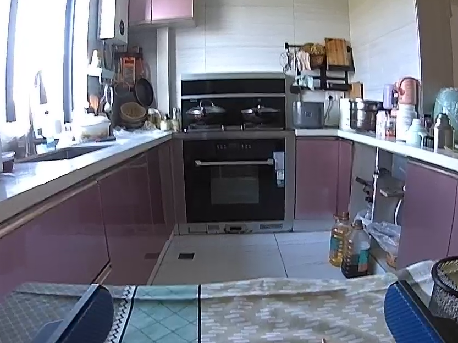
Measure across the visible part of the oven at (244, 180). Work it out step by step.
True size ≈ 86.5 cm
Edge pixels: (177, 182), (293, 180)
Apparent size = sqrt((293 - 177)^2 + (182 - 180)^2) = 116 px
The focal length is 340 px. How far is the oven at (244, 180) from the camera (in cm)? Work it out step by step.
Depth = focal length * true size / apparent size = 340 * 86.5 / 116 = 253.5 cm
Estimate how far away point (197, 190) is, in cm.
251.3
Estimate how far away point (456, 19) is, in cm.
277.7
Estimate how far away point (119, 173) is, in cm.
134.3
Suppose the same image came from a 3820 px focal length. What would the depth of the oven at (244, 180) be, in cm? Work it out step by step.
Depth = focal length * true size / apparent size = 3820 * 86.5 / 116 = 2848.5 cm
